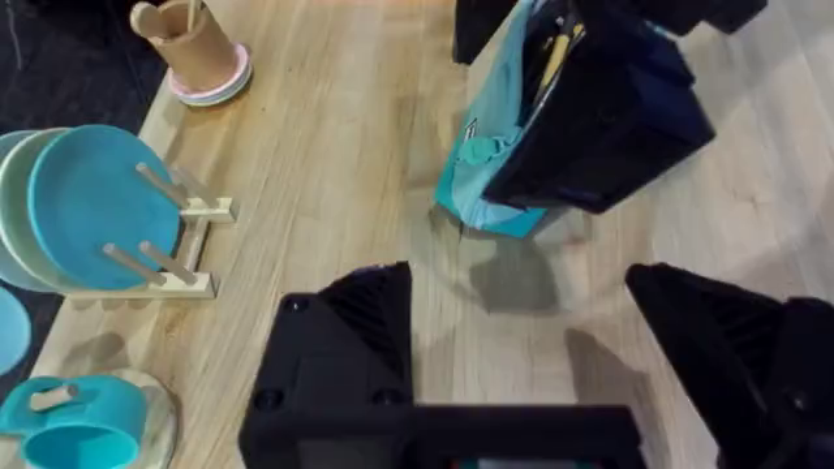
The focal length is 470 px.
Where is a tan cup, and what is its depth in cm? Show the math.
Position in the image: (198, 54)
Edges: (167, 61), (220, 26)
Size in the image = √((220 - 167)² + (61 - 26)²) = 64 px
Actual size ≈ 5.6 cm
Distance from the camera = focal length × actual size / size in the image = 470 × 5.6 / 64 = 41.1 cm
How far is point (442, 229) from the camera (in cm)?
36.6
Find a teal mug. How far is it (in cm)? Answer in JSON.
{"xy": [76, 435], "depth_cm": 26.8}
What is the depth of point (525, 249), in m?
0.349
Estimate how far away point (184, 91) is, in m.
0.447
